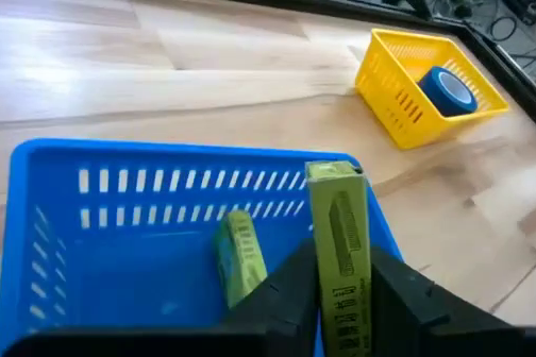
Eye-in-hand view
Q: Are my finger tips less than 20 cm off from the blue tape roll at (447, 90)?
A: nope
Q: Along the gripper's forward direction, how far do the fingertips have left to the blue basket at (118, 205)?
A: The axial distance from the jaws to the blue basket at (118, 205) is 8.0 cm.
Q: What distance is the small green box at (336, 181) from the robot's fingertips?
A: The small green box at (336, 181) lies roughly 4.1 cm from the fingertips.
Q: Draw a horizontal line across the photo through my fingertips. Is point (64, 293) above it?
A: Nope.
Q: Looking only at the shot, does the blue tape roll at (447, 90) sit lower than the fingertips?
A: Nope.
